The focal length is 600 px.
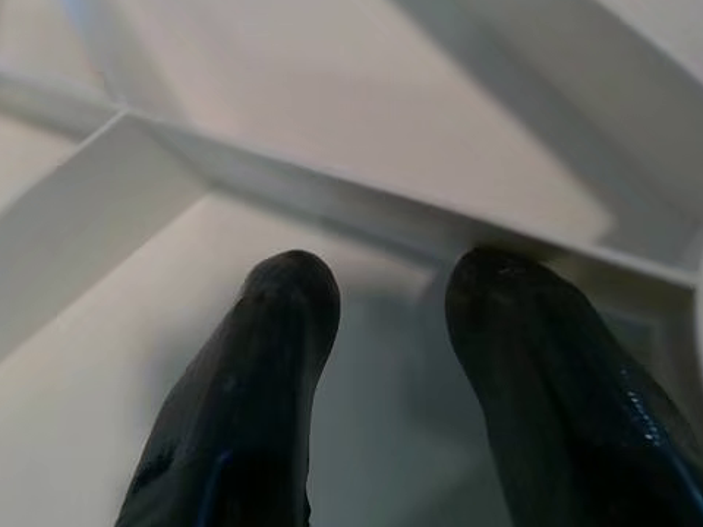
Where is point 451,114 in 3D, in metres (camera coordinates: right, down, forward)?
(0.021, -0.031, 0.122)

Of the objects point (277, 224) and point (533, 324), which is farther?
point (277, 224)

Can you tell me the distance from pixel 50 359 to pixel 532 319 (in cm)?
11.2

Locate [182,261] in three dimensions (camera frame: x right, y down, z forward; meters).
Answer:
(-0.038, -0.001, 0.134)

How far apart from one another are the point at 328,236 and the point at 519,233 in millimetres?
39

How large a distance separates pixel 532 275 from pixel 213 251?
0.245ft

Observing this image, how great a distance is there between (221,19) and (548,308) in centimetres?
11.5

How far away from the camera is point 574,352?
0.067 meters

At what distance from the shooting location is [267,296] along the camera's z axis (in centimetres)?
7.9

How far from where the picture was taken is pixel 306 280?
8.6 cm

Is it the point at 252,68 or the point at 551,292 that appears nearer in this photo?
the point at 551,292

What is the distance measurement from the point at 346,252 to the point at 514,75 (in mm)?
51

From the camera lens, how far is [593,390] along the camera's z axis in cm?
6.4

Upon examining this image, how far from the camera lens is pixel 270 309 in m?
0.075

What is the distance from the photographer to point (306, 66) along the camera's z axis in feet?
0.451

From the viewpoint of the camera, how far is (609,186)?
0.116m

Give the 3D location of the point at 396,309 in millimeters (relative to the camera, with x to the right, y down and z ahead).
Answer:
(8, 8, 109)

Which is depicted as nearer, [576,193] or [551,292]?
[551,292]

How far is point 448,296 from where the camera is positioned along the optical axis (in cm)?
9.3

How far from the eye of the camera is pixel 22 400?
135mm

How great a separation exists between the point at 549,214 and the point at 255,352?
0.072 metres
